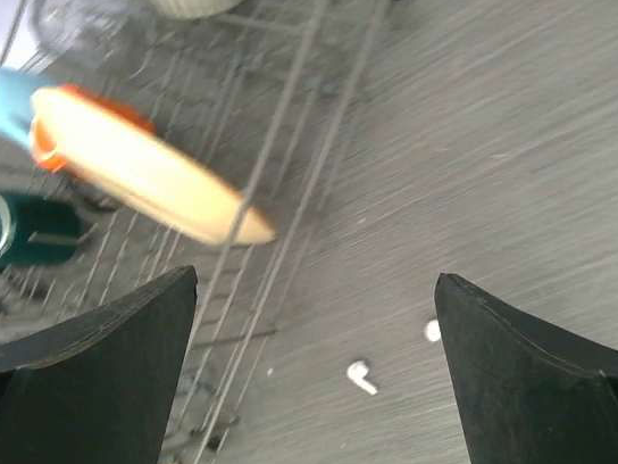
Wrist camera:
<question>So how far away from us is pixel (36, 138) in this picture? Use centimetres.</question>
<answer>The depth is 43.9 centimetres.</answer>
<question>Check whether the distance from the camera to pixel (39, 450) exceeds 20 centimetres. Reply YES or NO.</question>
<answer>NO</answer>
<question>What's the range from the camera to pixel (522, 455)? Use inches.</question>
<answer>Maybe 3.4 inches.</answer>
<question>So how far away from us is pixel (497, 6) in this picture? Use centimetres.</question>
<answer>Looks like 38.1 centimetres.</answer>
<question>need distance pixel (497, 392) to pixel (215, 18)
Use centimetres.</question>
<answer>roughly 48.5 centimetres</answer>
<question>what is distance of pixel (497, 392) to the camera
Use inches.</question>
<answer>Somewhere near 3.8 inches.</answer>
